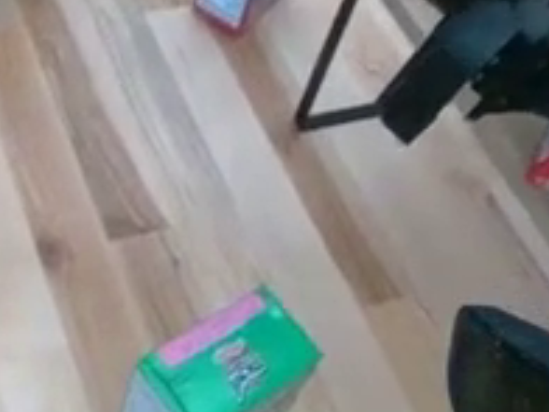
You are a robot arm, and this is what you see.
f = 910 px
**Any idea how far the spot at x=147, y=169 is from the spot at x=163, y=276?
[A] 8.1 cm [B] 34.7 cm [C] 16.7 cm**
[A]

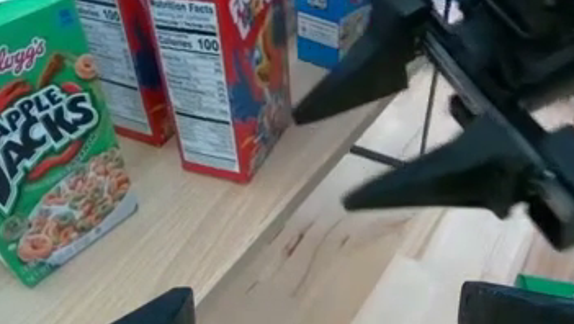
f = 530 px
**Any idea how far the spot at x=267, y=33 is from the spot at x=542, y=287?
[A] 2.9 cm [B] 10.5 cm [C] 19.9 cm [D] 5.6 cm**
[C]

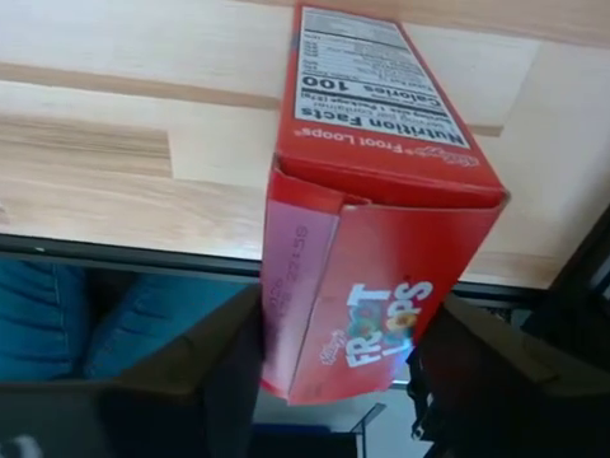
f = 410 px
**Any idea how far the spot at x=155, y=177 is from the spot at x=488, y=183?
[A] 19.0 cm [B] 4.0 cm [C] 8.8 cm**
[A]

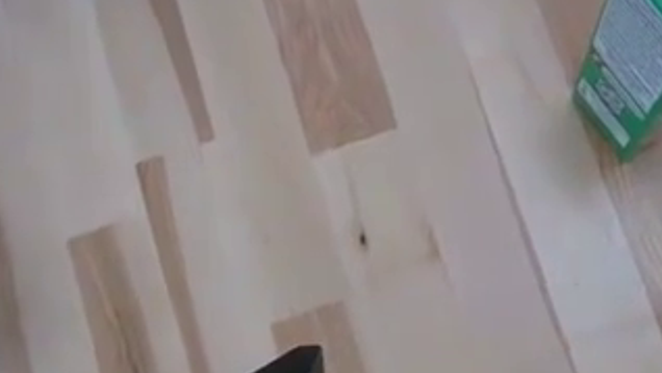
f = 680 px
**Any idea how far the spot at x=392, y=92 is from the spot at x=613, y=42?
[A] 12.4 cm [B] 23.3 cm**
[A]

